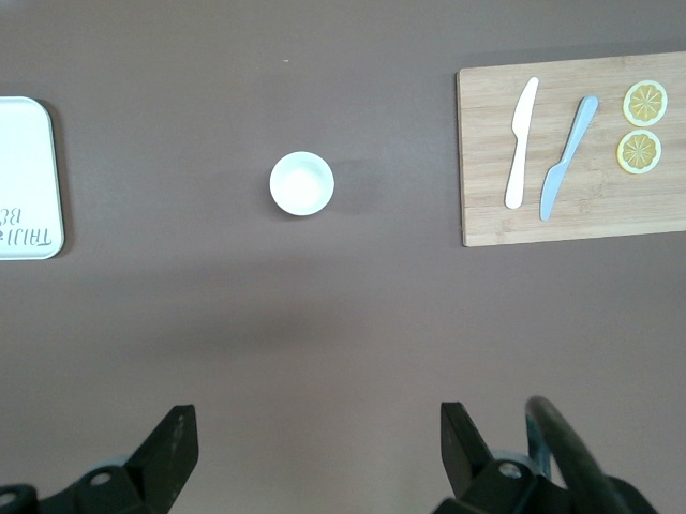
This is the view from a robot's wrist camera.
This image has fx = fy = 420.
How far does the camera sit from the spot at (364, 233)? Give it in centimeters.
58.8 cm

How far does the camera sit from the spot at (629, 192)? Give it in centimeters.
56.8 cm

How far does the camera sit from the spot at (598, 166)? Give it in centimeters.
56.3 cm

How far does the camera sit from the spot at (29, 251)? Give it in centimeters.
58.3 cm

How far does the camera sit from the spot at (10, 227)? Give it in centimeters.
58.0 cm

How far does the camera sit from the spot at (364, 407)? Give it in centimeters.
62.1 cm

